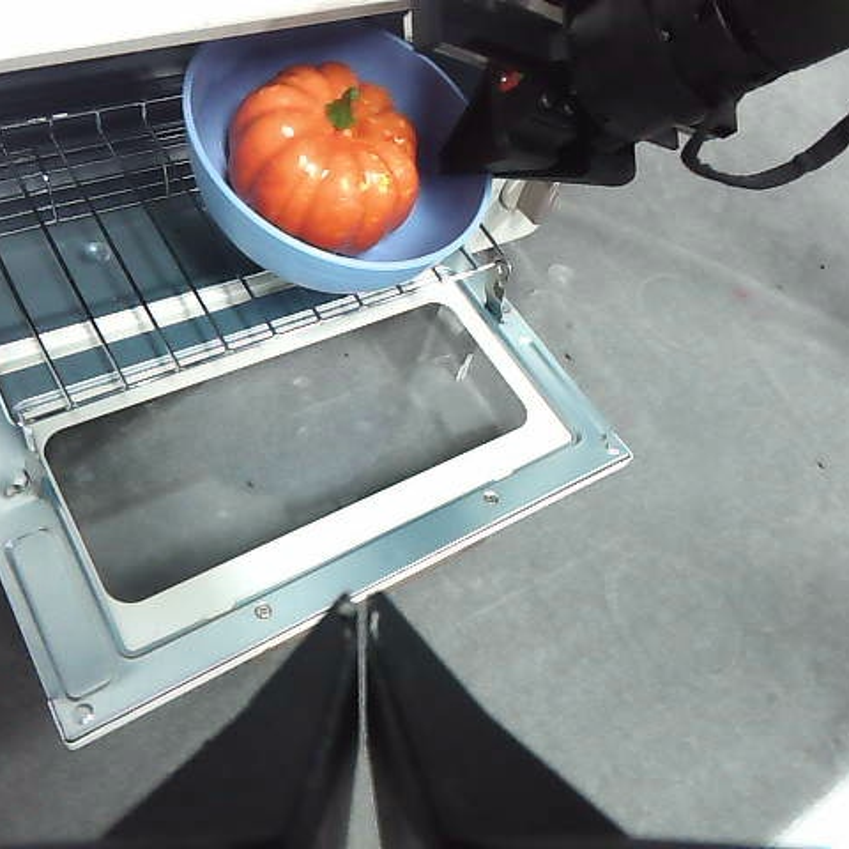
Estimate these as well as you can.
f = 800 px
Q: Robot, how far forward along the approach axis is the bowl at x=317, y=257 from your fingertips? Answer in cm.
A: 20.9 cm or so.
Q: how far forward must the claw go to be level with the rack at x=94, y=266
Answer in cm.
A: 31.6 cm from the fingertips.
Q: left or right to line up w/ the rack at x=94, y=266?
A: left
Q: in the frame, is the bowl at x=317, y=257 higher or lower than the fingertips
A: The bowl at x=317, y=257 is higher in the frame.
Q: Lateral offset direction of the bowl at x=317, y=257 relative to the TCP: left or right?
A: Easy: left.
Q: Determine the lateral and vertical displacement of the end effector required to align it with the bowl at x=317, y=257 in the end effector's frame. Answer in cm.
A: The gripper should go 1.9 cm to the left and 2.3 cm up.
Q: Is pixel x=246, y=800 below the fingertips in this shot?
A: Yes.
